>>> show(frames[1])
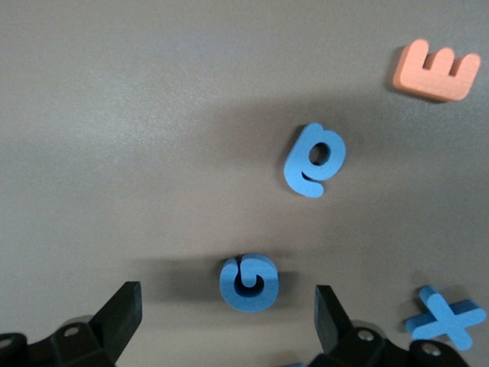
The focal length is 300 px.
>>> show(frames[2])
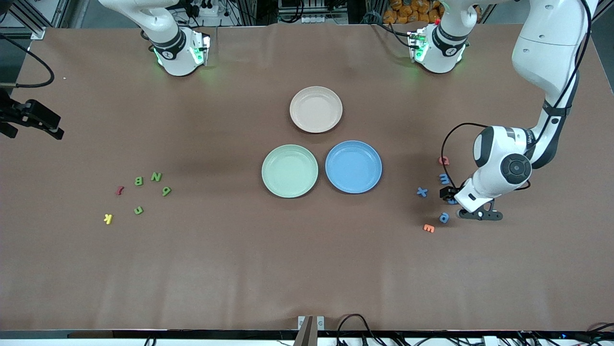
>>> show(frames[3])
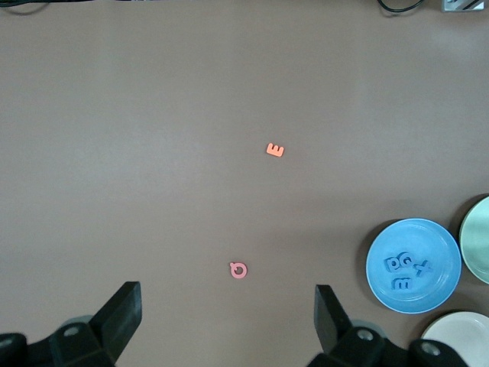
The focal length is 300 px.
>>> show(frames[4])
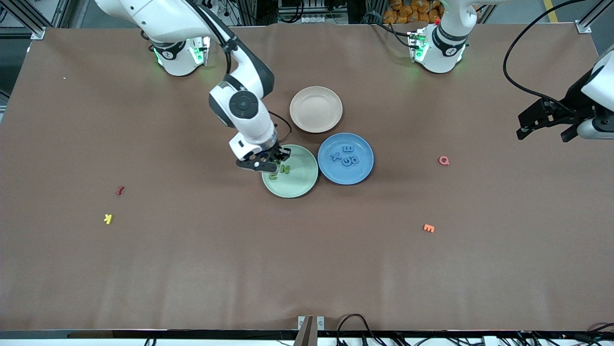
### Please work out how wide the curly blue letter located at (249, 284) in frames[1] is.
I'd estimate 1.3 inches.

